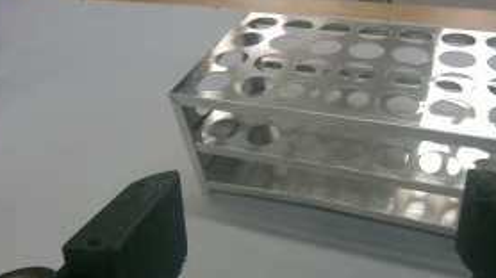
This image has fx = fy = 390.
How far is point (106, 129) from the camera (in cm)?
30.1
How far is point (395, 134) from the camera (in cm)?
16.7
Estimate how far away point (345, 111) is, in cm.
17.2
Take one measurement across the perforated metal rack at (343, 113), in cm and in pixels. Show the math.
Actual size ≈ 11.2 cm
Edges: (416, 226), (435, 29)
Apparent size = √((435 - 416)² + (226 - 29)²) = 198 px
